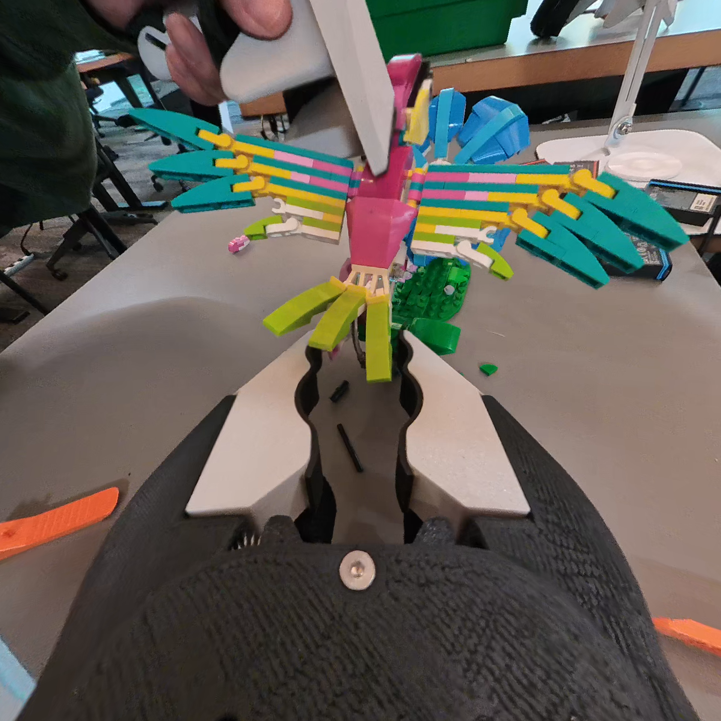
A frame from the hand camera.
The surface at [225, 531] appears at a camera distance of 6.0 cm.
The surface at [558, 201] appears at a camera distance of 10.1 cm.
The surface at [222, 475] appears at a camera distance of 7.0 cm.
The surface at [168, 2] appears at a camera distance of 14.0 cm.
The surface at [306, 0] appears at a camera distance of 10.3 cm.
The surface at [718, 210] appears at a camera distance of 23.1 cm.
